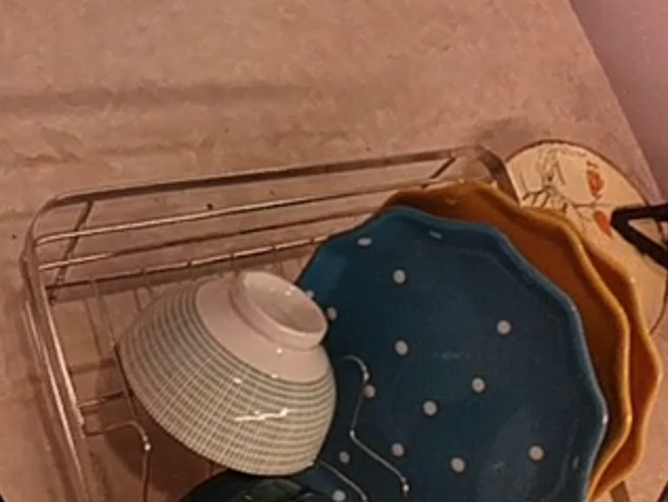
The estimated depth of the striped bowl at [226, 372] from the camera is 312 millimeters.
From the look of it, the blue plate at [458, 382] is 363 millimeters from the camera.
The spot at [323, 85] lies at roughly 561 millimeters from the camera.
Measured in 3D, the distance from the spot at [150, 475] to the blue plate at [458, 382] is 172 millimeters.
